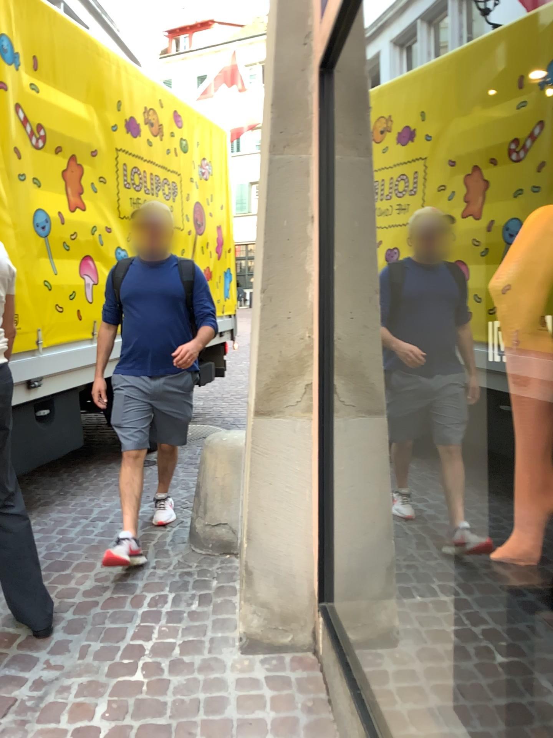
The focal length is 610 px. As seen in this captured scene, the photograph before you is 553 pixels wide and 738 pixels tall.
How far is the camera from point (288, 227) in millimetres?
2104

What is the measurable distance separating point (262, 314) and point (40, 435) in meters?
1.77

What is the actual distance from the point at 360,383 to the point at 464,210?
26.9 inches

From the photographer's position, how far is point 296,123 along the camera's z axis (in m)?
2.08

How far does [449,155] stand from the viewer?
2061 mm

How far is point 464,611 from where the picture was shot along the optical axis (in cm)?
213

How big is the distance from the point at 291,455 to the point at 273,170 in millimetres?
995

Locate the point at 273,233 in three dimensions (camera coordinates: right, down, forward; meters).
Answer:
(-0.01, -0.47, 2.13)

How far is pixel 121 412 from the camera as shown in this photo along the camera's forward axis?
2.85 meters

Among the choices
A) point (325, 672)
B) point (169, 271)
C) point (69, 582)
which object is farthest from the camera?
point (169, 271)

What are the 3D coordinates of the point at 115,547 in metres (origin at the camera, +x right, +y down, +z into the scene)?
(-0.74, 0.83, 2.80)

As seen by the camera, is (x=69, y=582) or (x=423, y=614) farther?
(x=69, y=582)

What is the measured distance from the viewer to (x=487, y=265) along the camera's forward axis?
2.07 m

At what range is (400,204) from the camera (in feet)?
6.72

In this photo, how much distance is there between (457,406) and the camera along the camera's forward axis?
2090 millimetres

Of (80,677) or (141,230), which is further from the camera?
(141,230)

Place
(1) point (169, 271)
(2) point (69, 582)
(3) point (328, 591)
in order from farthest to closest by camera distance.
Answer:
(1) point (169, 271) > (2) point (69, 582) > (3) point (328, 591)

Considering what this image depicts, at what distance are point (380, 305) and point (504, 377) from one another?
1.64 feet

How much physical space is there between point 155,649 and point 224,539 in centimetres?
72

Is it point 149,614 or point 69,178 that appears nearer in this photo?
point 149,614

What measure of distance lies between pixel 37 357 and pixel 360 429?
1887 millimetres

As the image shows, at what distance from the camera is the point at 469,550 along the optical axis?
83.1 inches

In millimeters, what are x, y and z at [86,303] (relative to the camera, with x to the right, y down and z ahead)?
(-1128, -378, 3596)
